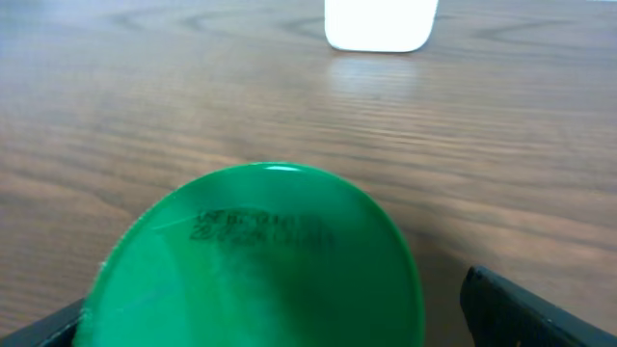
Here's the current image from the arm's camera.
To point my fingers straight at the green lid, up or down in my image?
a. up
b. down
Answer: a
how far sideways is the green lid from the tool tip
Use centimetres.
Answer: 1.0 cm to the left.
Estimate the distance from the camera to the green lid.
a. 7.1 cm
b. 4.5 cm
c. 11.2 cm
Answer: a
